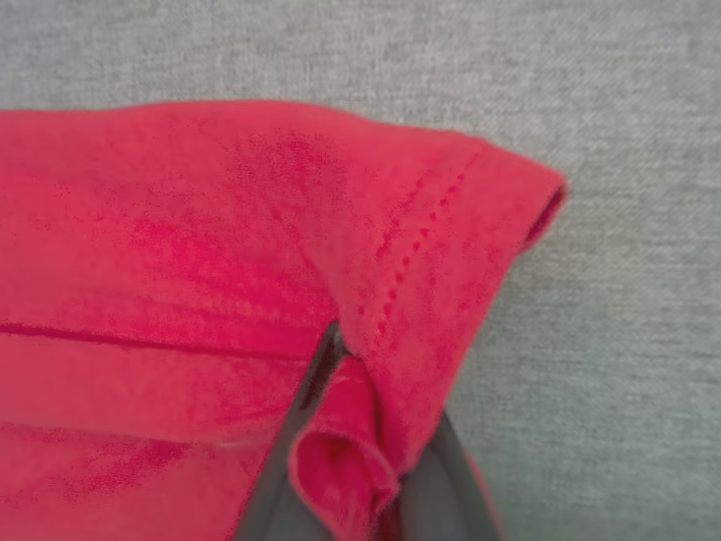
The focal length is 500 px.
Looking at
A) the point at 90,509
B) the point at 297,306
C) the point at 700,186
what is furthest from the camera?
the point at 90,509

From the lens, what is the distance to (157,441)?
12.7cm

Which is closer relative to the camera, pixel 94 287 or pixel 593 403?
pixel 593 403

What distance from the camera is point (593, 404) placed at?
0.098 m

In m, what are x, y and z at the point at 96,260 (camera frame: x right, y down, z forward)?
(-0.068, -0.003, 0.127)

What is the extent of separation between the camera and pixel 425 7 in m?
0.102

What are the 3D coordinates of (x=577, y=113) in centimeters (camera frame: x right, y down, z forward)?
(4.1, -2.9, 9.5)

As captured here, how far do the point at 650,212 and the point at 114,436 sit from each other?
0.137 m

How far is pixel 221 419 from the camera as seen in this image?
0.380 ft

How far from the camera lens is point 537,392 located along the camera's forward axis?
3.96 inches

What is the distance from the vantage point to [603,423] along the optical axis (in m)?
0.097

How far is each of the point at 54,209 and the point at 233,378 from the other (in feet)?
0.222

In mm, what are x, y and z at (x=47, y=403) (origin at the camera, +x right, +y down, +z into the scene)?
(-85, 36, 132)

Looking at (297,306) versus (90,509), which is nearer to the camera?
(297,306)

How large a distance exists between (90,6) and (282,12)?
0.180ft

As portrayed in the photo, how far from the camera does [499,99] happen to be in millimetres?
99

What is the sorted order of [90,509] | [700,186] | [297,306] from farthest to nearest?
[90,509] → [297,306] → [700,186]

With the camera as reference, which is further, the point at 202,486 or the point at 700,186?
the point at 202,486

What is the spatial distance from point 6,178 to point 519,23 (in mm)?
134

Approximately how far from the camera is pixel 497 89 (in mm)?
99

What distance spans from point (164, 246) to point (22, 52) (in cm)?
7.0

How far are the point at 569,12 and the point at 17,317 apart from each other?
0.156 metres

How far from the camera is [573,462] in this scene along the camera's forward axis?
0.100 meters
